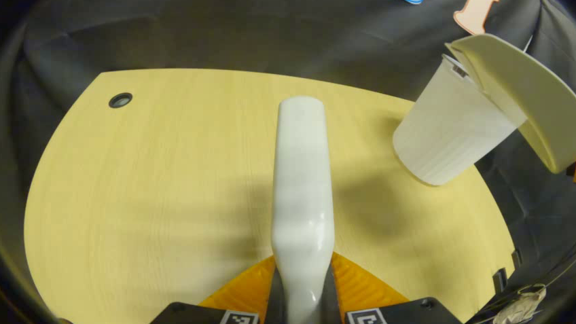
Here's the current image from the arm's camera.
Find the depth of the spot at pixel 193,4. Measured from the camera, the spot at pixel 193,4 is 29.6 centimetres away.
Please tell me whether the wooden desktop seen at 151,181 or the white broom handle seen at 301,181 is farther from the camera. Between the wooden desktop seen at 151,181 and the white broom handle seen at 301,181, the object deeper in the scene is the wooden desktop.
Is the spot at pixel 392,216 at less than 10 centimetres from the camera? True or false? false
